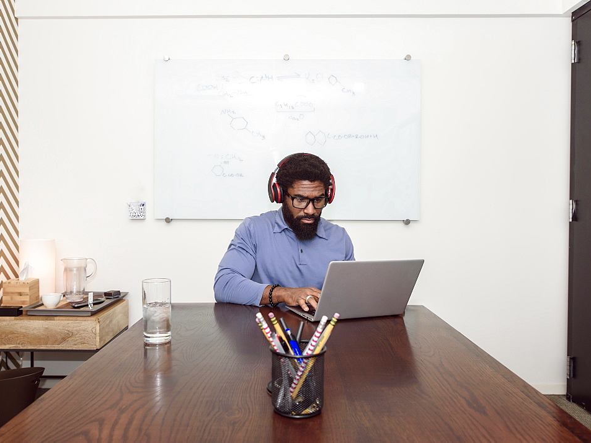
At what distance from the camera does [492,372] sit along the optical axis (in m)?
1.16

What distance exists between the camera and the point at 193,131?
3121 millimetres

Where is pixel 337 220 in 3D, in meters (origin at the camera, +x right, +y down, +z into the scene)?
(0.26, -0.01, 3.15)

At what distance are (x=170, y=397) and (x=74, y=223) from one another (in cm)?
245

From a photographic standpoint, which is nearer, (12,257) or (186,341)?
(186,341)

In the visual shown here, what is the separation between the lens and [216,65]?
3116 millimetres

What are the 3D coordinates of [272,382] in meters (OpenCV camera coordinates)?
(-0.04, 0.31, 0.96)

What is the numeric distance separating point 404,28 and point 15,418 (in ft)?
9.70

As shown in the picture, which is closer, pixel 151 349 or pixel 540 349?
pixel 151 349

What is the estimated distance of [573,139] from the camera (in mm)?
3087

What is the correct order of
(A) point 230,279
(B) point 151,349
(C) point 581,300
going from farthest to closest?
(C) point 581,300, (A) point 230,279, (B) point 151,349

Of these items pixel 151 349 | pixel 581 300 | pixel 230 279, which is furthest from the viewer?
pixel 581 300

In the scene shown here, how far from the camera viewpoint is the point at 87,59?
3.12 metres

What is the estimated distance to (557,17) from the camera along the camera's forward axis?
10.2ft

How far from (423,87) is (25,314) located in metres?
2.63

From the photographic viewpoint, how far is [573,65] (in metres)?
3.07

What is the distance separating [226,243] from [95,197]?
864mm

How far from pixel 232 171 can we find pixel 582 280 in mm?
2192

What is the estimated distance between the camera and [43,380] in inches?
126

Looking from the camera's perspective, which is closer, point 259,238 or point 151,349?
point 151,349

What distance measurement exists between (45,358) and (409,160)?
8.61ft

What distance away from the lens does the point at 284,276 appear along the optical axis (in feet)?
7.45

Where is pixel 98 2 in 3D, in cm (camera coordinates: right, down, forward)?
(-119, -133, 306)
